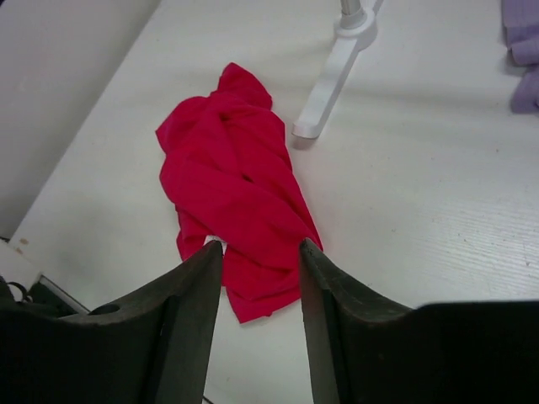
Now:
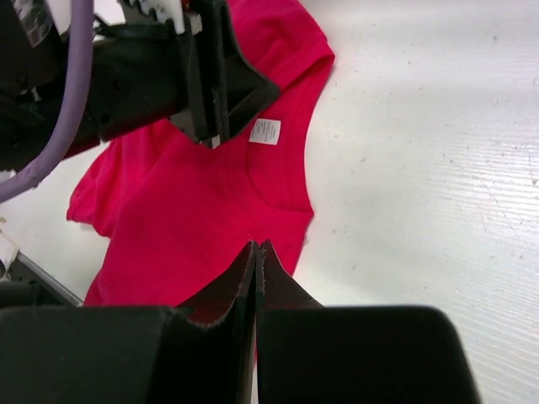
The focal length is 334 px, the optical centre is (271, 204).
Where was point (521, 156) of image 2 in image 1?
[518, 243]
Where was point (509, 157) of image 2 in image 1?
[510, 242]
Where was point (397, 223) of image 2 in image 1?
[422, 284]
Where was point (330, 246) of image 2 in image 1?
hidden
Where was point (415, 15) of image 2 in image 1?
[437, 122]
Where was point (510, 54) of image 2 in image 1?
[509, 165]
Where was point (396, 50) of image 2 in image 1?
[422, 146]
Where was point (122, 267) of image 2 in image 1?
hidden
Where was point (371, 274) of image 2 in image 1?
hidden
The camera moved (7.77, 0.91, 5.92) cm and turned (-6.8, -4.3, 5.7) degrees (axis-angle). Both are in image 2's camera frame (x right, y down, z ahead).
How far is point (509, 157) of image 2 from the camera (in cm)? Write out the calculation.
Match in image 1: (510, 242)
Lens distortion: small
Corrected for the turn = (510, 242) rotated by (6.8, 4.3, -5.7) degrees = (550, 177)
Disparity in x = 550 − 509 = 41 px
Pixels from centre = 550 − 271 = 279 px
Depth = (focal length × move right − pixels from centre × move ahead) ÷ disparity = (334 × 7.77 − 279 × 5.92) ÷ 41 = (2595.18 − 1651.68) ÷ 41 = 943.5 ÷ 41 = 23.0 cm
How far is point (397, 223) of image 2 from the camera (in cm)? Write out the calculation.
Match in image 1: (422, 284)
Lens distortion: small
Corrected for the turn = (422, 284) rotated by (6.8, 4.3, -5.7) degrees = (456, 229)
Disparity in x = 456 − 397 = 59 px
Pixels from centre = 456 − 271 = 185 px
Depth = (focal length × move right − pixels from centre × move ahead) ÷ disparity = (334 × 7.77 − 185 × 5.92) ÷ 59 = (2595.18 − 1095.2) ÷ 59 = 1499.98 ÷ 59 = 25.4 cm
